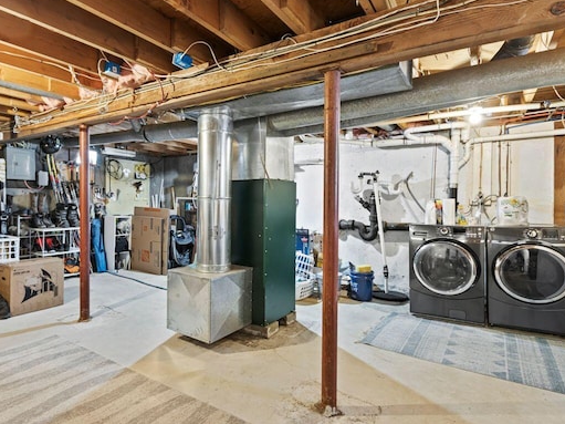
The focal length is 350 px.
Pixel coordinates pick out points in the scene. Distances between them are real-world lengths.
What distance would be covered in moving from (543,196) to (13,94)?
236 inches

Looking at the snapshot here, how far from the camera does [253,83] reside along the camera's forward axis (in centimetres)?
241

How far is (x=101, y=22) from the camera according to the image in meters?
2.41

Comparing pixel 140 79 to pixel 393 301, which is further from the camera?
pixel 393 301

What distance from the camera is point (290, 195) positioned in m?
3.52

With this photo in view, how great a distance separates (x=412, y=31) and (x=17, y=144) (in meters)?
5.72

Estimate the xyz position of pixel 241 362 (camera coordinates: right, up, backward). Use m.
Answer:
(-0.32, -1.16, -2.65)

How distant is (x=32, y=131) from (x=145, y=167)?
9.67 feet

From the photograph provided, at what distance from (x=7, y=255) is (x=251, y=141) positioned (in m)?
3.48

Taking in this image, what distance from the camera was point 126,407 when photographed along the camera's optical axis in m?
1.99

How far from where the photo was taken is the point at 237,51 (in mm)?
2778

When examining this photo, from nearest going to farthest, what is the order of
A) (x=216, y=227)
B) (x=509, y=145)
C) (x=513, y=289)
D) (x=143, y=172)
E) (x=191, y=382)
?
(x=191, y=382) → (x=216, y=227) → (x=513, y=289) → (x=509, y=145) → (x=143, y=172)

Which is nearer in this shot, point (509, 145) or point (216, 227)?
point (216, 227)

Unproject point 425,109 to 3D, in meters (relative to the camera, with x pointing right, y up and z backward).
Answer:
(1.08, 0.78, -2.76)

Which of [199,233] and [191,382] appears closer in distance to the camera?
[191,382]

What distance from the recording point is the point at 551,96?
12.8 ft

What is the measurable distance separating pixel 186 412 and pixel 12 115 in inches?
180

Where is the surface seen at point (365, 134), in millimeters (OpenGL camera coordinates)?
(1179, 1110, -5124)

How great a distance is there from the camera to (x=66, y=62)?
9.00 feet

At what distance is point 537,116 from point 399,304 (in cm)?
271

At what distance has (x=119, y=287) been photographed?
480cm

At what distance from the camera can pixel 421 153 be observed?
16.1ft

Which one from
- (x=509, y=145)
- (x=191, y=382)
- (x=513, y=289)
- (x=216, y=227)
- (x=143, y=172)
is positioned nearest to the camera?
(x=191, y=382)
